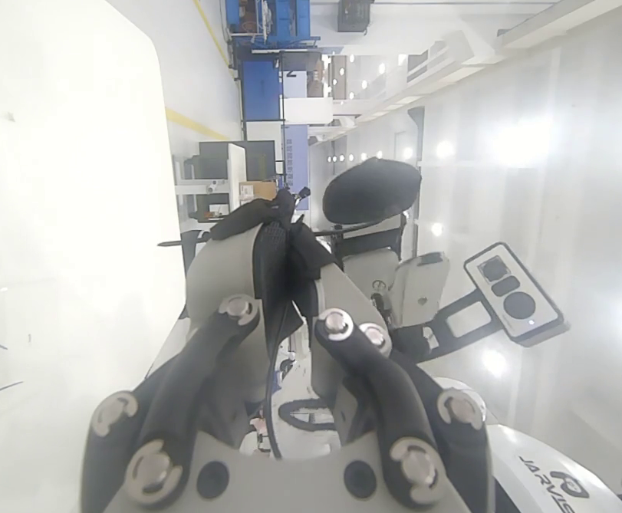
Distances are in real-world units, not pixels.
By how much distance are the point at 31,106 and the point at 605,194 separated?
5059 mm

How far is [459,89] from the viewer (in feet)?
18.596

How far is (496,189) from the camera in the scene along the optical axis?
199.74 inches

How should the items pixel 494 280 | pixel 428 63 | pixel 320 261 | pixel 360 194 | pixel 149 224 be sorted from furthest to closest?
pixel 428 63 > pixel 149 224 > pixel 494 280 > pixel 360 194 > pixel 320 261

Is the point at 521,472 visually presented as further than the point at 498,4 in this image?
No

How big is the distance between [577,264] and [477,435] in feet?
16.773

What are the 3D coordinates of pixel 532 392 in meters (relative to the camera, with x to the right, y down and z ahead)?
(2.844, 1.739, 4.682)

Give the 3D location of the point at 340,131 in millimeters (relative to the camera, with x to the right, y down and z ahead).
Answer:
(578, -2522, 6710)

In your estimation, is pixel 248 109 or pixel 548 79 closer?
pixel 548 79

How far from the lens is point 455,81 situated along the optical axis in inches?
224.12

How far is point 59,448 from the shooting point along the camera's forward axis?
0.360m

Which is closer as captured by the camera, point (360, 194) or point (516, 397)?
point (360, 194)

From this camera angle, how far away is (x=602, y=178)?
12.882 feet

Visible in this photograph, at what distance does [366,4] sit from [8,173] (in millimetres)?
6248

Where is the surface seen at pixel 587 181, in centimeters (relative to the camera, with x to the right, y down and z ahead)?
(316.8, -88.5, 405.1)

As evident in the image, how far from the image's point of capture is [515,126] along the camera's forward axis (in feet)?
15.836

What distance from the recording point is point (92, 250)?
0.434 m

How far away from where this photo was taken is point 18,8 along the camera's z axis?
0.310m

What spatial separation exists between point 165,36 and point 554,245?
485.2 cm

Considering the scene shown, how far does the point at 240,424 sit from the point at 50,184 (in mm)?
394

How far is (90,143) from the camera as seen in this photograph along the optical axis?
0.435m

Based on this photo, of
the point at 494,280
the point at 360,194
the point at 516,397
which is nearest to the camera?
the point at 360,194

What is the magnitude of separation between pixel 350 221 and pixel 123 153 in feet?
1.533
